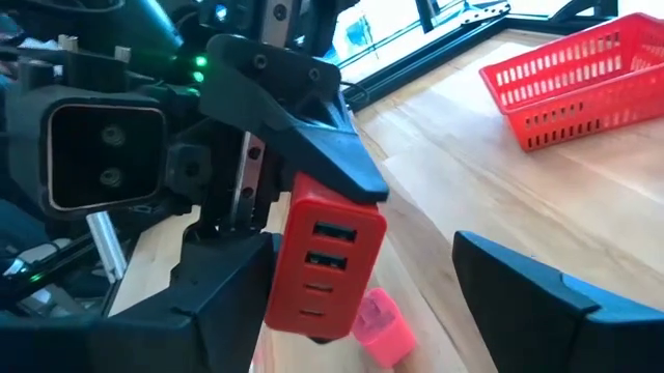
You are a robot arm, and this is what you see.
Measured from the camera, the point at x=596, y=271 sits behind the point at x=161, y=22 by five centimetres.
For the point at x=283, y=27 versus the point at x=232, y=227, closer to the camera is the point at x=283, y=27.
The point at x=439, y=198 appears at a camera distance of thirty-four centimetres.
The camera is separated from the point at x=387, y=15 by two hundred seventy-two centimetres.
